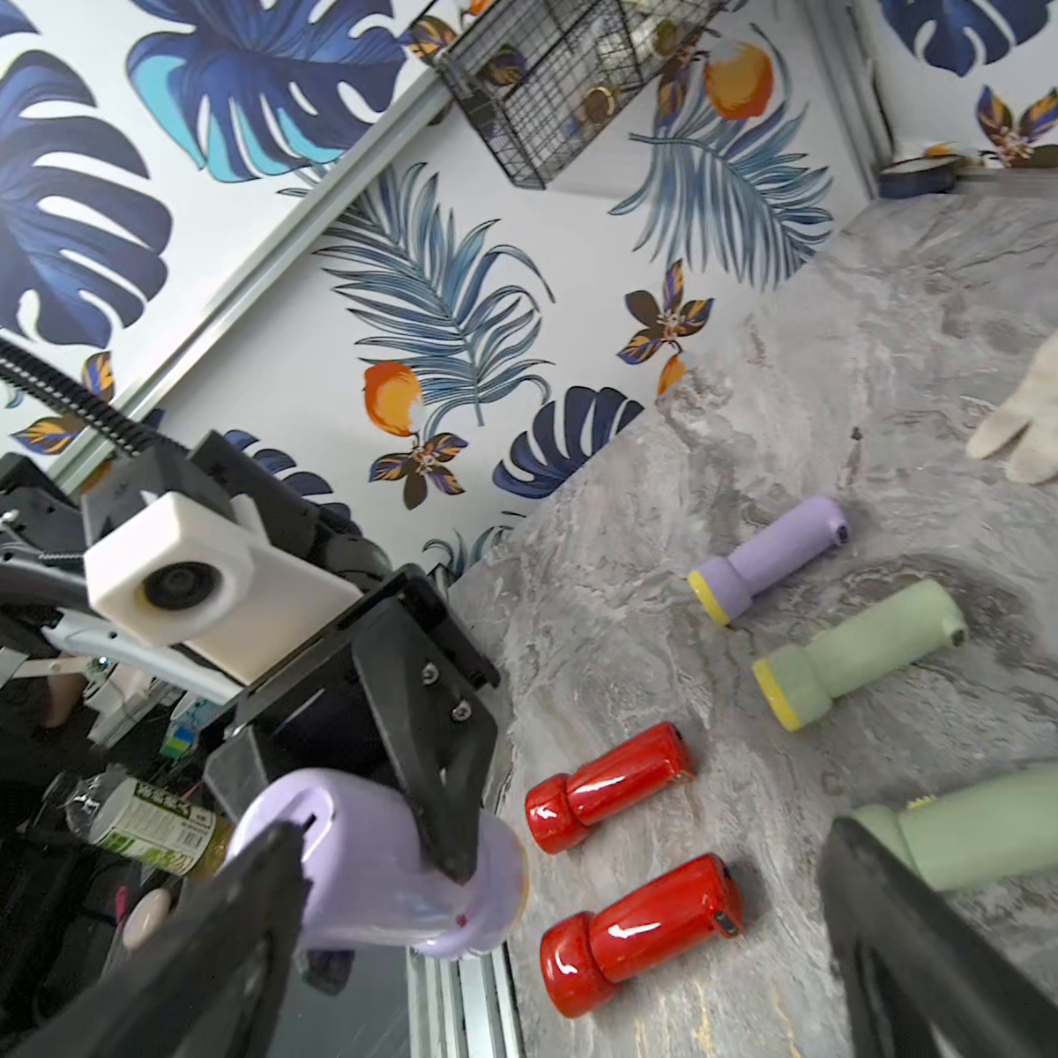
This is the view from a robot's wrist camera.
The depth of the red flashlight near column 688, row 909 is 332 mm.
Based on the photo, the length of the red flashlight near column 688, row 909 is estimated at 127 mm.
